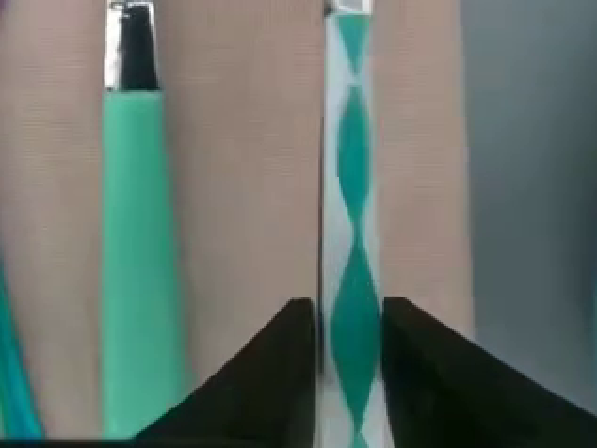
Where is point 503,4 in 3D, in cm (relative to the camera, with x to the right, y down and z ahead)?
(4.2, -4.5, 12.5)

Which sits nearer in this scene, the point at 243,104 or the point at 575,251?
the point at 243,104

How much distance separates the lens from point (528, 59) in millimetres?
130

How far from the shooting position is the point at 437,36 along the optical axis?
0.124m

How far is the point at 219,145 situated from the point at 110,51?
1.06 inches

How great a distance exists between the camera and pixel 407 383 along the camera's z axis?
86 millimetres

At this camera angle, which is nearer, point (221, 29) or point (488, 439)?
point (488, 439)

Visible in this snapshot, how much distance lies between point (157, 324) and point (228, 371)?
5.9cm

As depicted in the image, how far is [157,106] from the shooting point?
0.388 ft

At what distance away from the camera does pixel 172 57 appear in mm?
116

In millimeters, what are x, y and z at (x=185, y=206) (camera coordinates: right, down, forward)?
(-23, -4, 125)

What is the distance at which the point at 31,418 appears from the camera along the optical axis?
0.439ft

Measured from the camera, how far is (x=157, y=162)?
12.2cm

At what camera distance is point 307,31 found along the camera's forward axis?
11.9cm

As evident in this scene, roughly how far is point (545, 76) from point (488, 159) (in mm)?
21

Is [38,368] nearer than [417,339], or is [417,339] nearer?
[417,339]

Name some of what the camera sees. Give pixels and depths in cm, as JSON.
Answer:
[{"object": "tan napkin", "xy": [247, 123], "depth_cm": 12.2}, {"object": "teal-and-white handle", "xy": [351, 159], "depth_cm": 12.9}, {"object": "green-handled spoon", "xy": [138, 159], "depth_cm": 12.1}]
